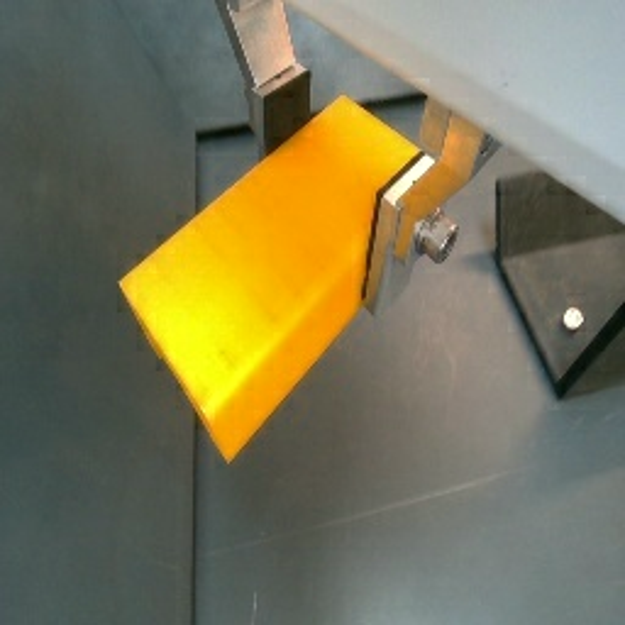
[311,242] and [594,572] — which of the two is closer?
[311,242]

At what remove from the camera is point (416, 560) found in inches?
7.32

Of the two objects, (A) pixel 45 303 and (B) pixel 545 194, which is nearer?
(A) pixel 45 303

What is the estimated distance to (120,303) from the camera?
0.204m

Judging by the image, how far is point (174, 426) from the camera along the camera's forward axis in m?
0.201

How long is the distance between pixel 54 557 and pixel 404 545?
0.151 metres

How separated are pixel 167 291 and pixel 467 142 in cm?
9.1

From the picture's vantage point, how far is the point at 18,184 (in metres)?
0.185

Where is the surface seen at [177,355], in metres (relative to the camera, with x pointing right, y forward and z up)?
(-0.036, 0.108, -0.009)

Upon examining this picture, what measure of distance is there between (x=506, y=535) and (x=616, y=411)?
0.091 m

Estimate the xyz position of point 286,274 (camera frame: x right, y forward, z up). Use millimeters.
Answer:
(-6, 119, 9)

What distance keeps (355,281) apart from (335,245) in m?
0.013

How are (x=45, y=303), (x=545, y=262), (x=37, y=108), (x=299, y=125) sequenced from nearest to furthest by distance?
(x=299, y=125) → (x=45, y=303) → (x=37, y=108) → (x=545, y=262)

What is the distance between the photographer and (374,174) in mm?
138

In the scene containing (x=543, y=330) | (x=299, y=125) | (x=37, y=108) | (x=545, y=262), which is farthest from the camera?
(x=545, y=262)

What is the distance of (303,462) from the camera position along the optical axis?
209 mm

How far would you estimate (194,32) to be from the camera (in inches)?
12.33

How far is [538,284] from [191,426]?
22.6 centimetres

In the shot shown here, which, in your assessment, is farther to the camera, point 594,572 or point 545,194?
point 545,194

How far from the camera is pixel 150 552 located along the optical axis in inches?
6.59

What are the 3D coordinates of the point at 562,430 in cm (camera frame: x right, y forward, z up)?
(14.4, 21.2, -4.9)

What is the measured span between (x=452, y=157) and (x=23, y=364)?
173 millimetres

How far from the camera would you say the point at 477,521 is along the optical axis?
193mm
